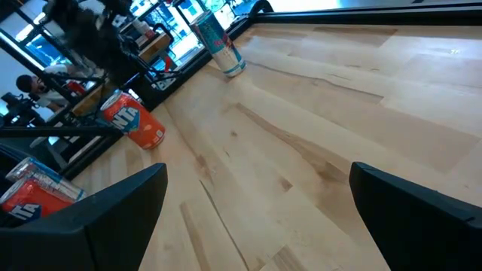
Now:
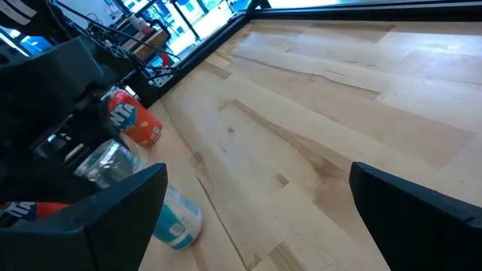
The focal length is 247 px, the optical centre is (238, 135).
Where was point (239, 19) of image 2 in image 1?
[241, 22]
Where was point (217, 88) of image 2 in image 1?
[220, 91]
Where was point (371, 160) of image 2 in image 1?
[375, 165]
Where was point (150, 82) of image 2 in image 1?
[153, 85]
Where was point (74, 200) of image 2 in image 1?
moved
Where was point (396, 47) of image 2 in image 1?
[399, 51]
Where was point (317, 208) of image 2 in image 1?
[321, 213]
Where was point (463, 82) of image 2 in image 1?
[467, 86]
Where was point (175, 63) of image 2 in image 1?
[177, 67]
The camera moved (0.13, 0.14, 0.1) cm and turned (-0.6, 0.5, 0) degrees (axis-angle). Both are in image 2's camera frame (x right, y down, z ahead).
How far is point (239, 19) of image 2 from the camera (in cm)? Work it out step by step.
Match in image 1: (241, 22)
Lens distortion: small
Without the rotation = (241, 22) rotated by (0.6, -0.5, 0) degrees = (239, 19)
Shift in x = 239 - 239 = 0 px, too small to triangulate
Depth by eye ≈ 74.5 cm
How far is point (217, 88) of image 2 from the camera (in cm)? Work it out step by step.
Match in image 1: (220, 91)
Lens distortion: small
Without the rotation = (220, 91) rotated by (0.6, -0.5, 0) degrees = (218, 88)
Shift in x = 218 - 217 = 1 px, too small to triangulate
Depth by eye ≈ 53.1 cm
